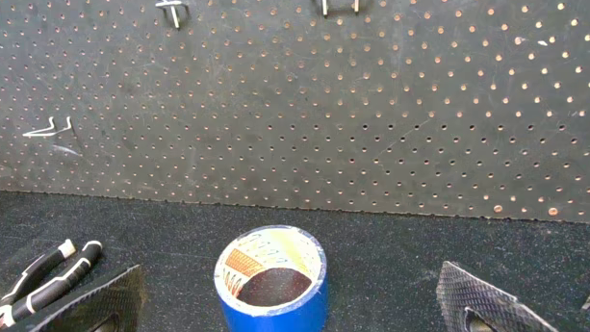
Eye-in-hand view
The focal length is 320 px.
Query: Please verify whether the lens is less than 15 inches from the tape roll at pixel <272, 283>. Reply YES or NO.
Result: YES
Query: does point <277, 109> sit further than 30 inches away from the lens
Reply YES or NO.
Result: NO
Query: From the camera's viewpoint, is point <411, 151> closer in than point <283, 287>? Reply YES or NO.
Result: NO
Query: Looking at this photo, what's the depth of the pliers at pixel <43, 269>?
Result: The camera is 12.8 inches from the pliers at pixel <43, 269>.
Query: Would you say point <408, 17> is behind point <171, 95>, depth-wise, from the camera's view? Reply YES or NO.
Result: NO
